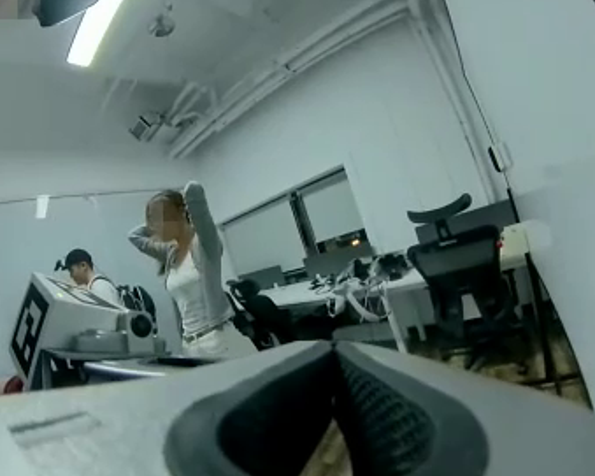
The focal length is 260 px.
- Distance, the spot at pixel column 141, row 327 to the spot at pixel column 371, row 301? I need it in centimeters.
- Roughly 190.2 centimeters.
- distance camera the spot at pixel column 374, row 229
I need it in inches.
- Roughly 96.0 inches.
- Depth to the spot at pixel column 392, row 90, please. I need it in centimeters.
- Roughly 215.8 centimeters.
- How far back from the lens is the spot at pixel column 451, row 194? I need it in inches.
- Roughly 80.7 inches.
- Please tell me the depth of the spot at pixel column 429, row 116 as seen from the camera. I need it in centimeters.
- Roughly 204.6 centimeters.
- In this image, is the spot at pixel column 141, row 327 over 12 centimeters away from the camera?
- Yes.
